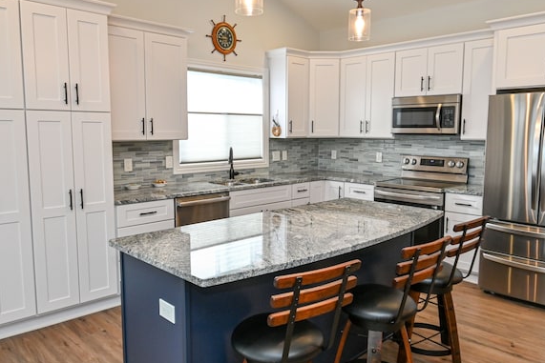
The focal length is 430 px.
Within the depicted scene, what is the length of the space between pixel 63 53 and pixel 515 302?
4.20m

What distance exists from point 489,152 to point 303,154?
2.58 m

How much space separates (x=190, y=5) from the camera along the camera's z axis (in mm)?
4522

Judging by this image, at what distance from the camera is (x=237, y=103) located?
508 centimetres

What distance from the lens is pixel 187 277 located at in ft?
5.53

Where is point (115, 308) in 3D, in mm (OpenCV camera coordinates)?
(-1320, 1063, 3658)

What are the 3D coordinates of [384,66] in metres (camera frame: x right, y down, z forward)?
(1.27, -1.32, 4.92)

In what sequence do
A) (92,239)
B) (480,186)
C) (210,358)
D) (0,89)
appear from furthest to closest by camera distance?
(480,186)
(92,239)
(0,89)
(210,358)

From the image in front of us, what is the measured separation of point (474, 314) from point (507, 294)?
499mm

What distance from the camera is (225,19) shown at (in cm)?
482

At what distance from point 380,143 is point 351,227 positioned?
3.08 meters

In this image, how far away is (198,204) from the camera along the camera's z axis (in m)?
4.00

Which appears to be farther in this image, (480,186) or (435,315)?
(480,186)

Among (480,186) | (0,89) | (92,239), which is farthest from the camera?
(480,186)

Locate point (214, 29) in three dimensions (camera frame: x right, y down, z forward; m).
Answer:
(-0.63, -1.67, 4.71)

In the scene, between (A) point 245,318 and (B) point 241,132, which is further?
(B) point 241,132

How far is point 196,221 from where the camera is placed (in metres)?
4.04

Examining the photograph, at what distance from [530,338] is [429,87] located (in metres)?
2.58

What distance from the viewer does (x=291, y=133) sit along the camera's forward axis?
17.2 feet

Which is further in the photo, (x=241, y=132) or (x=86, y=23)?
(x=241, y=132)

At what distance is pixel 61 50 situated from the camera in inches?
125

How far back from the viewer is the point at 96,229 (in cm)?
346

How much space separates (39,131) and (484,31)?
13.0 feet
